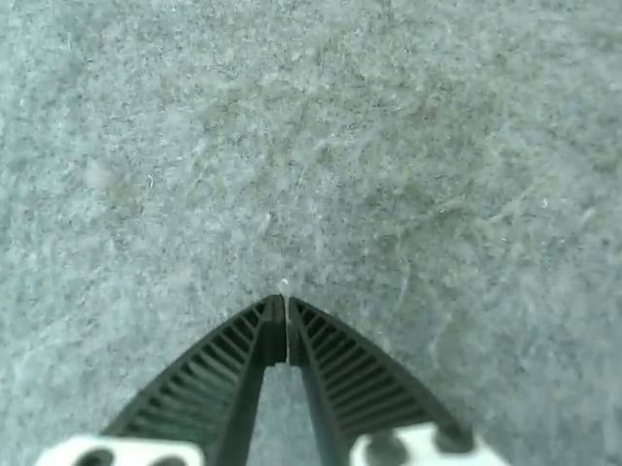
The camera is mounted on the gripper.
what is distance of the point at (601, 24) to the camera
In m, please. 0.170
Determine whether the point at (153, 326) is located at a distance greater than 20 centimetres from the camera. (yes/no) no
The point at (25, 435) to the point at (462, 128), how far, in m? 0.184
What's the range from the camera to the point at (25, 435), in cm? 14.6
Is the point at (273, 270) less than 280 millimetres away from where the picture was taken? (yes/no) yes
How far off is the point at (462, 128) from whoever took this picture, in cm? 16.2
